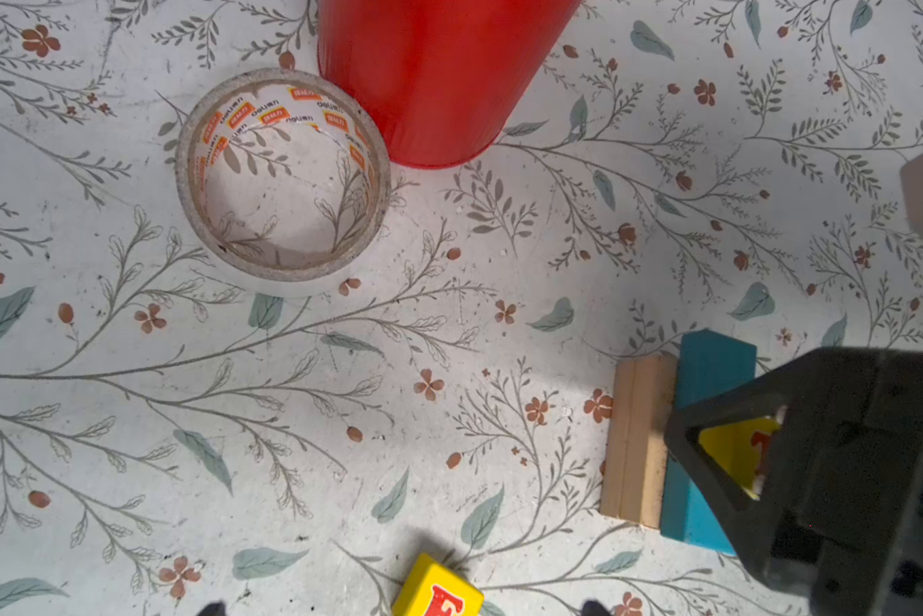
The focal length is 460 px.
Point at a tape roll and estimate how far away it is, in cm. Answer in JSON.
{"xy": [280, 161], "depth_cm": 22.3}
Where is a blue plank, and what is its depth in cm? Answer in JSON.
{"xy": [716, 360], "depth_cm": 20.8}
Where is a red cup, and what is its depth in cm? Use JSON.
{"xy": [439, 33], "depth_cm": 16.1}
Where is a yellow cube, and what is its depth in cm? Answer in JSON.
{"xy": [434, 610], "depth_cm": 19.4}
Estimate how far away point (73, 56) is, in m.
0.208
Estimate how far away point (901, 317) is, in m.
0.295
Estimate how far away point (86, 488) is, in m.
0.189
